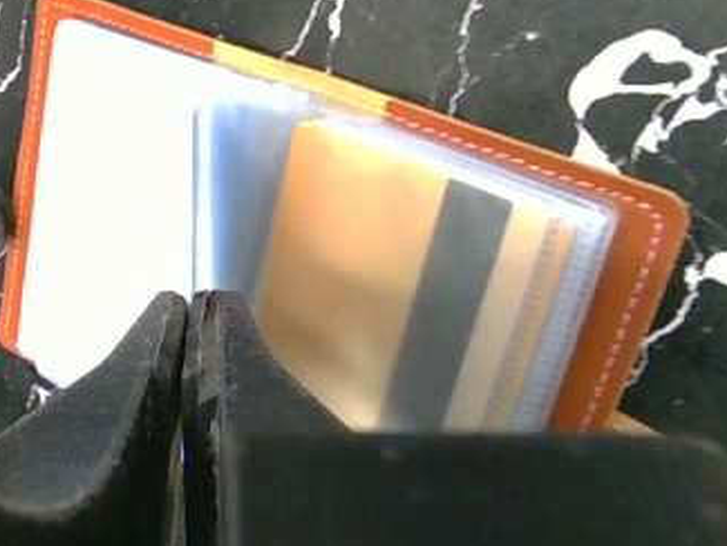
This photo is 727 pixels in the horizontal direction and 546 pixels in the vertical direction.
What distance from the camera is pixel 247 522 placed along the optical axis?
4.2cm

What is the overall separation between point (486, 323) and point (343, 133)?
1.78 inches

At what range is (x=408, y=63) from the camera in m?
0.173

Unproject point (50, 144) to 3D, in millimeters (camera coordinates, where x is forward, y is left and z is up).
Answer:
(212, 79, 32)

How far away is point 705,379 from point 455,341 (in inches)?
1.66

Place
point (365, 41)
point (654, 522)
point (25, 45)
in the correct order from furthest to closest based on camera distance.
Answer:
point (25, 45) → point (365, 41) → point (654, 522)

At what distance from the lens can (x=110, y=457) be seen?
7.6 centimetres

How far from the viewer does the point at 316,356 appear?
184 mm

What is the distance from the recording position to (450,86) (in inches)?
6.70

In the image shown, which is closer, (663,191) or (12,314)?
(663,191)

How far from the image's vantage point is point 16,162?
0.232 metres

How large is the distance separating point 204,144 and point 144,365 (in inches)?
3.72

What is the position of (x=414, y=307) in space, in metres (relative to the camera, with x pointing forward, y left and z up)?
(0.170, -0.009, -0.006)

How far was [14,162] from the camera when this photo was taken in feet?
0.772

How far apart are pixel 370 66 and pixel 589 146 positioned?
4.6 centimetres

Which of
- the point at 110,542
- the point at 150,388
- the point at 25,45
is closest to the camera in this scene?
the point at 110,542

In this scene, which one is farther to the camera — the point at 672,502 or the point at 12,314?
the point at 12,314

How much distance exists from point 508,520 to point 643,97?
13.3 cm

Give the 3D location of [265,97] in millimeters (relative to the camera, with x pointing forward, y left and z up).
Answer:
(182, 21, 37)

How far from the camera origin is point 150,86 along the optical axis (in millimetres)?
193

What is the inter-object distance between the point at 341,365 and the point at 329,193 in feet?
0.115

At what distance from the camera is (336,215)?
176mm
